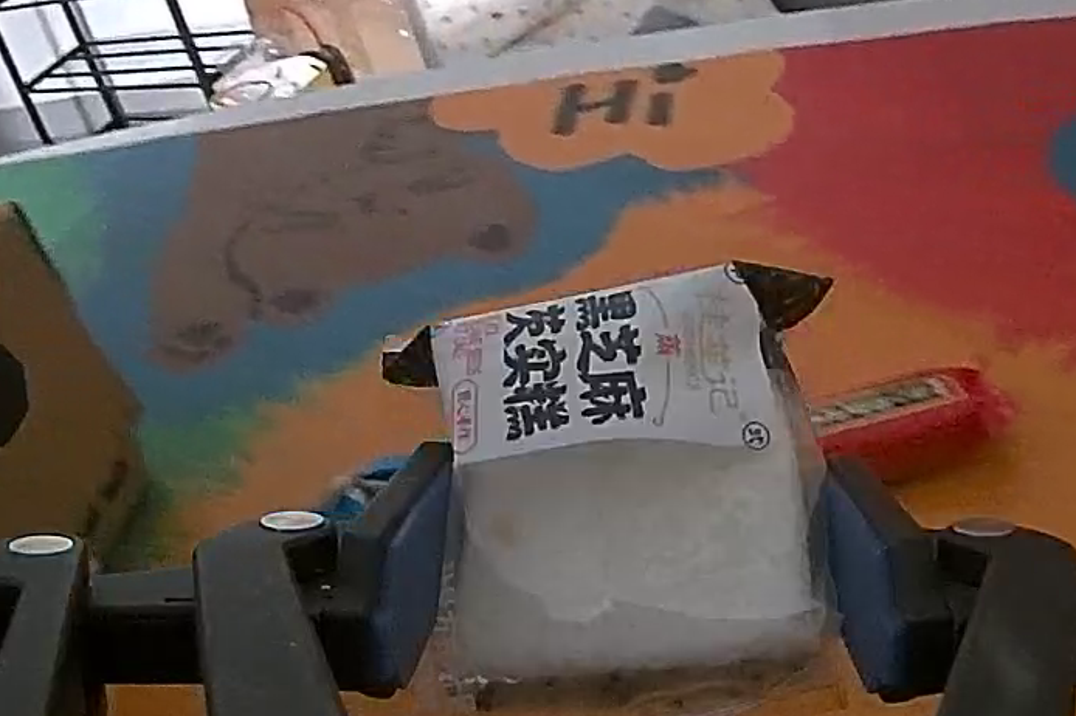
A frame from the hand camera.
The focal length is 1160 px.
Query: What distance separates the white black-lettered packet seen at (630, 506) from the long snack bar seen at (909, 406)?
Result: 145 mm
Query: How far back from the lens is the long snack bar?
Result: 256 mm
Query: the white black-lettered packet, width
Result: 42 mm
